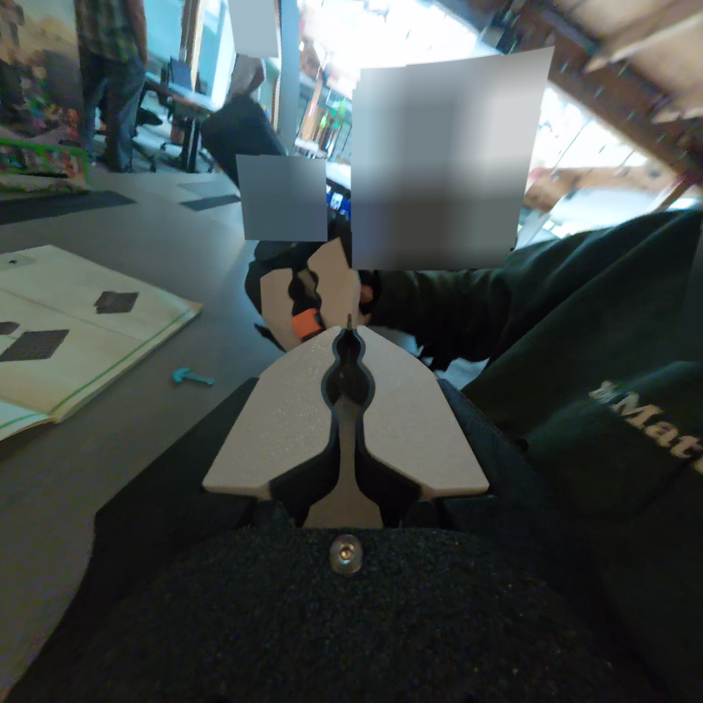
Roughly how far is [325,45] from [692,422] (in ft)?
21.89

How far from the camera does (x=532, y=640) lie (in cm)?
4.1

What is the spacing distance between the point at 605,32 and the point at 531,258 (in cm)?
546.2

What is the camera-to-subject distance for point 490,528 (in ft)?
0.19

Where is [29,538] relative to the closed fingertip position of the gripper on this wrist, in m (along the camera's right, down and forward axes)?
(-0.164, 0.105, 0.008)

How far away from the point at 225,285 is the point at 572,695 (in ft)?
1.57

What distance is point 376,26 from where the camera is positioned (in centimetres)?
443.2

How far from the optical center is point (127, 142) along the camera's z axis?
2314mm

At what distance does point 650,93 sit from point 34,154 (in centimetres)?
626.4

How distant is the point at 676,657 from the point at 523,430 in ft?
0.52

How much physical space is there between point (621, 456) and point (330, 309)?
23.3 cm

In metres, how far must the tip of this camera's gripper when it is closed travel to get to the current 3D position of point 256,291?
0.10

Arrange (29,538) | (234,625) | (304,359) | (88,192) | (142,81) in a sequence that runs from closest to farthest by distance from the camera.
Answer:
(234,625) < (304,359) < (29,538) < (88,192) < (142,81)

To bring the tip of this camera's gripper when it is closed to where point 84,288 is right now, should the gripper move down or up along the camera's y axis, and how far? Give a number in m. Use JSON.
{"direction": "up", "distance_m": 0.056}

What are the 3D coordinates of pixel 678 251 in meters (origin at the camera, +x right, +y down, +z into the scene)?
(0.288, -0.088, 0.260)

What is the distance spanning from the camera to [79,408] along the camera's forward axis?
21.3 cm

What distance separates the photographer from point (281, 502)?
0.215 ft

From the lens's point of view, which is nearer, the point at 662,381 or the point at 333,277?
the point at 333,277

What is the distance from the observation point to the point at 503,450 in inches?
2.86

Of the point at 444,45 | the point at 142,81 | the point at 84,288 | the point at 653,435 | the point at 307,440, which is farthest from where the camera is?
the point at 444,45

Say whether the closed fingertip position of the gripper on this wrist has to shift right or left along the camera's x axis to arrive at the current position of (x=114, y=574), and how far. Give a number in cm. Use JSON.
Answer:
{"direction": "left", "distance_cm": 3.8}

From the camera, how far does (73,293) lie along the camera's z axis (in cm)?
29.4

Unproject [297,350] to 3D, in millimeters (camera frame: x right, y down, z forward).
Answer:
(-20, 0, 108)

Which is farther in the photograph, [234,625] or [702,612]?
[702,612]

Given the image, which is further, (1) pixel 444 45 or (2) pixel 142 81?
(1) pixel 444 45

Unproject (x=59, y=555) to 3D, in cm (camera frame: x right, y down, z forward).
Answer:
(-15.0, 10.5, 15.2)

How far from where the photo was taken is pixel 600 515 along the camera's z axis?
0.684 ft
